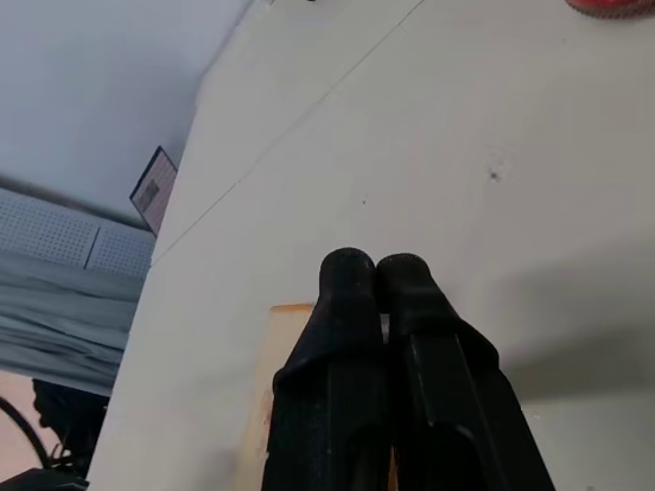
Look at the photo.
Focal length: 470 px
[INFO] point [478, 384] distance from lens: 7 centimetres.
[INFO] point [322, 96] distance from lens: 33 centimetres.
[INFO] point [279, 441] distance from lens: 6 centimetres.
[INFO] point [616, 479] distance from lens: 11 centimetres.
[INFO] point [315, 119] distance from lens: 33 centimetres.
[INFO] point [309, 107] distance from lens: 35 centimetres.
